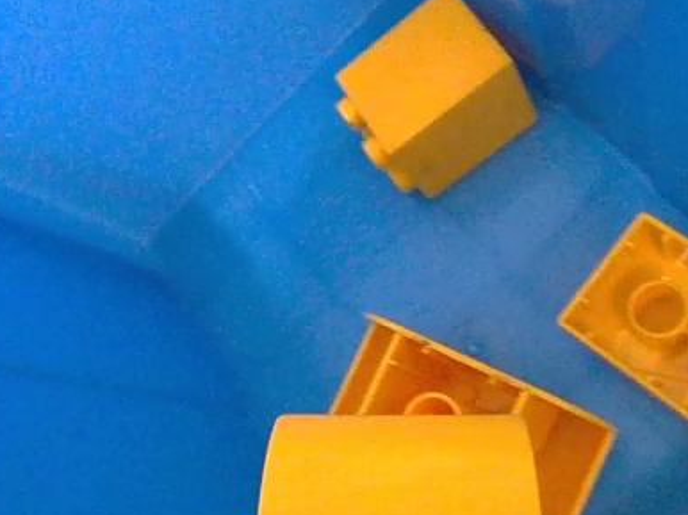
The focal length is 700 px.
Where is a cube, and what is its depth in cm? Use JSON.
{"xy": [435, 89], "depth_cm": 17.4}
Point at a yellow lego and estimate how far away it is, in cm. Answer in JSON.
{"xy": [396, 512], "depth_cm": 7.7}
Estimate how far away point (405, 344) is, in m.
0.157
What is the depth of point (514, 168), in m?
0.194
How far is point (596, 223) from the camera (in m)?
0.180
